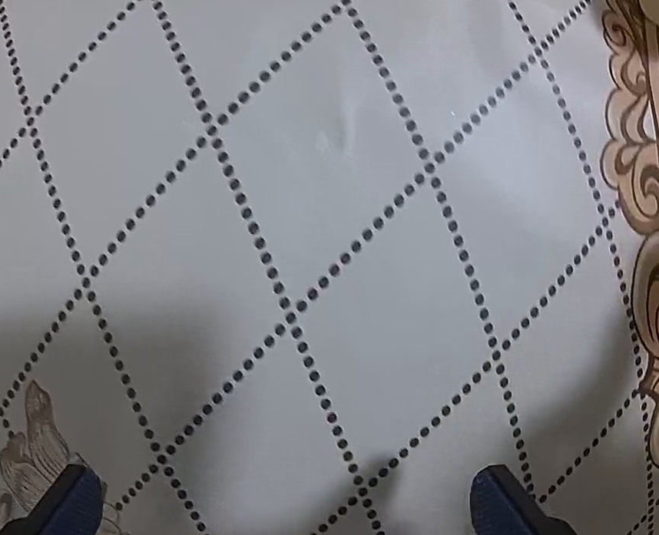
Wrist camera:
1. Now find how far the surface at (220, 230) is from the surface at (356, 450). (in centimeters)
8.0
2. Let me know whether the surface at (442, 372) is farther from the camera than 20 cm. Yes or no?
no
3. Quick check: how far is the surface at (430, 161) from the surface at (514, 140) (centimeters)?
2.9
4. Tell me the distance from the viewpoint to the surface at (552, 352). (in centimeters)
13.9
